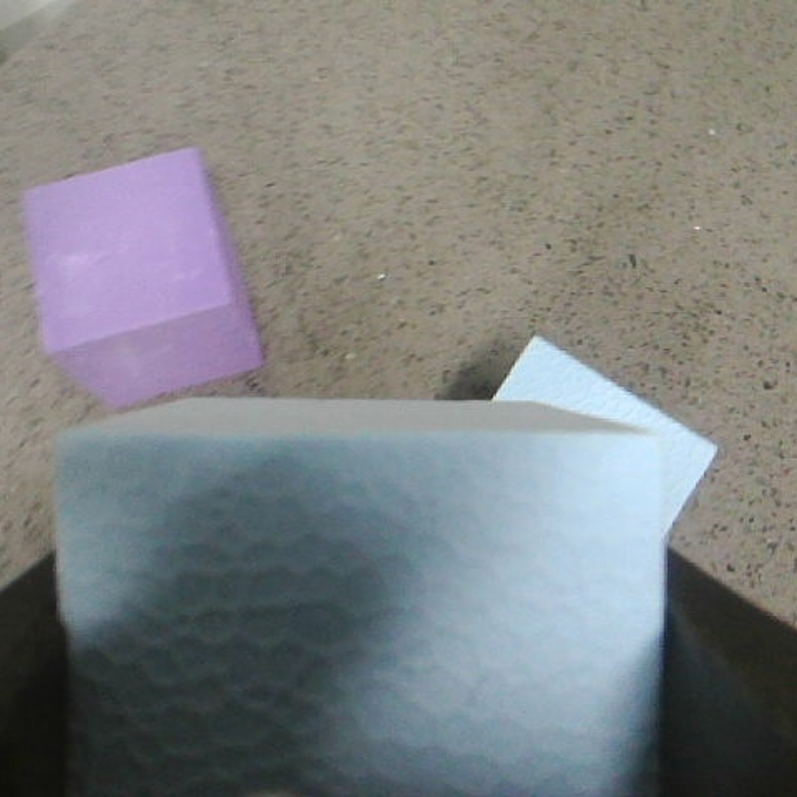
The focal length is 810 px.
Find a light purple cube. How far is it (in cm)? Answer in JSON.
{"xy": [141, 291], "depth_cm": 25.5}
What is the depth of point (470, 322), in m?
0.310
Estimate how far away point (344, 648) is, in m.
0.079
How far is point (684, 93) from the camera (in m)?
0.340
